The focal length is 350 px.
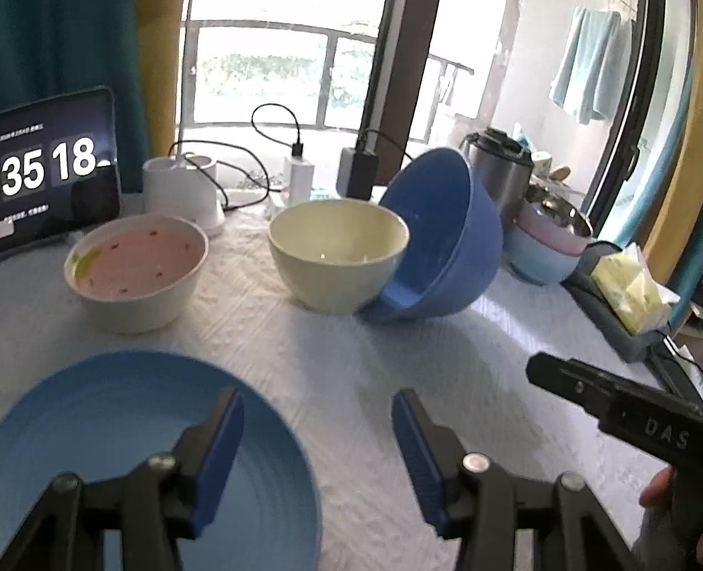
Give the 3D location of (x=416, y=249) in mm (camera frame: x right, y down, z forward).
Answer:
(66, -37, 348)

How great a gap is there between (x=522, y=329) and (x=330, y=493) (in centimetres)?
27.0

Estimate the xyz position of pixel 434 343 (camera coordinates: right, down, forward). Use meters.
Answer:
(0.075, 0.050, 0.300)

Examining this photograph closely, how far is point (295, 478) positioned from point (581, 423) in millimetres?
265

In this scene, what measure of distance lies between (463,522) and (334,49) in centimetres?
208.2

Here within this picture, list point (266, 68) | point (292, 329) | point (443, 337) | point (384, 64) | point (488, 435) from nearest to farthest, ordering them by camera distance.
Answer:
1. point (488, 435)
2. point (292, 329)
3. point (443, 337)
4. point (384, 64)
5. point (266, 68)

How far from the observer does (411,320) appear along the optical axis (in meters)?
0.317

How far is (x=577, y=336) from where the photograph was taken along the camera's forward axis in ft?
1.158

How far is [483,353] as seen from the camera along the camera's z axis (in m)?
0.300

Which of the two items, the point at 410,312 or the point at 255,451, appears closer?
the point at 255,451

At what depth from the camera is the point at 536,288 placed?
1.371ft

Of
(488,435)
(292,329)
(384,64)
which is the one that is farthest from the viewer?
(384,64)

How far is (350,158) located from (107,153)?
297mm

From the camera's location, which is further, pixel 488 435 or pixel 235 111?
pixel 235 111

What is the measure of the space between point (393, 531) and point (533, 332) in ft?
0.879

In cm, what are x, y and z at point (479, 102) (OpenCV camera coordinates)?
(86.1, -120.7, 193.0)

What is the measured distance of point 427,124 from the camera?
2.141m

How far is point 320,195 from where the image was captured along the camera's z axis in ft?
1.438

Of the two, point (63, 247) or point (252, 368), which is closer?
point (252, 368)

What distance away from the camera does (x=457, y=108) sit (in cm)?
208.8

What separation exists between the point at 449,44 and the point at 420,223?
2.169 metres

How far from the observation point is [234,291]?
0.979ft

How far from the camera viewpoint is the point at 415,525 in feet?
0.549
